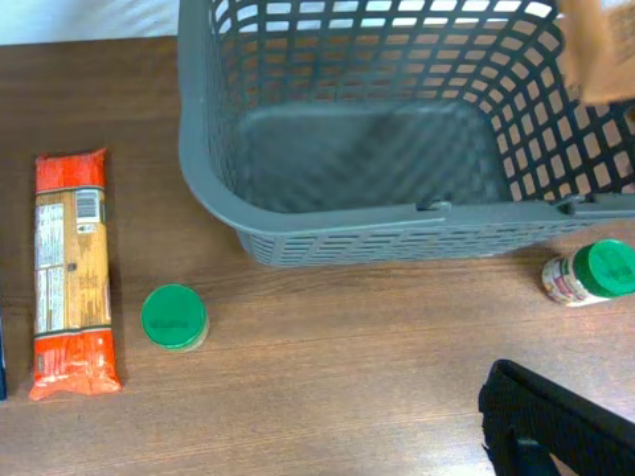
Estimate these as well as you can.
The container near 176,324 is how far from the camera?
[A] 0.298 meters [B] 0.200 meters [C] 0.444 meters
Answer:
[C] 0.444 meters
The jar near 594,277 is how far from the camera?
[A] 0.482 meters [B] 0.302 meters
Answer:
[A] 0.482 meters
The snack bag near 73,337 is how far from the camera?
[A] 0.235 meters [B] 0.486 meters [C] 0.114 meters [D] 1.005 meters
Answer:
[B] 0.486 meters
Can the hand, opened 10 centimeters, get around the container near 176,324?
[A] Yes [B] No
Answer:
[A] Yes
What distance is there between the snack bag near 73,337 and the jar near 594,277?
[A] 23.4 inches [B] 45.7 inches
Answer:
[A] 23.4 inches
